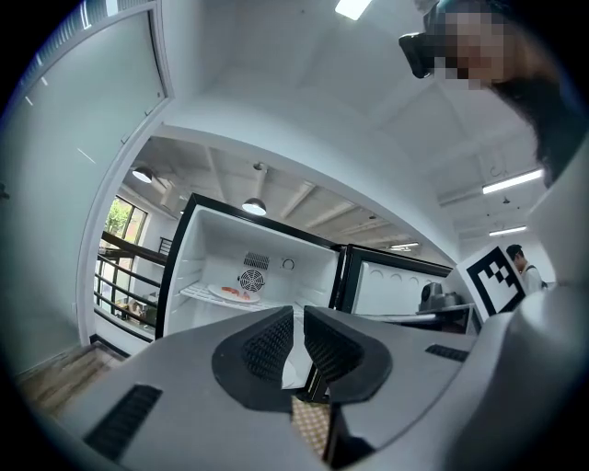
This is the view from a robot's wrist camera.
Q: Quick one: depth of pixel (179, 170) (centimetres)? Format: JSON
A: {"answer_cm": 331.5}
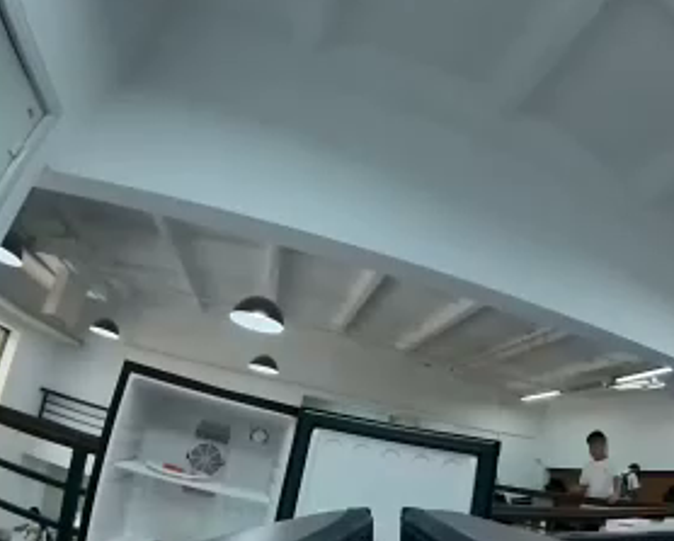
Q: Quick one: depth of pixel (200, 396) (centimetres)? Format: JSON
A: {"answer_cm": 74.7}
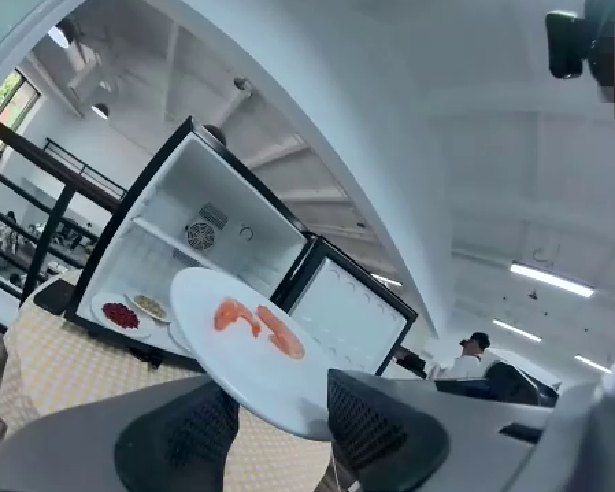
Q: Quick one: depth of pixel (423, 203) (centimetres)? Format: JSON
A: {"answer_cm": 269.7}
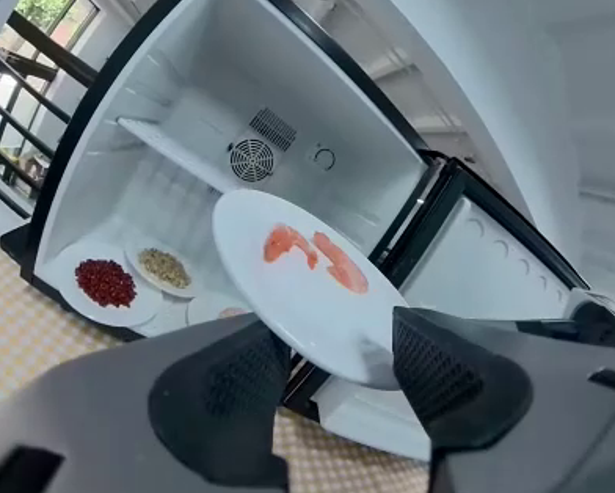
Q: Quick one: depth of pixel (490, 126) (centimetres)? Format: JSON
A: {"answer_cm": 126.2}
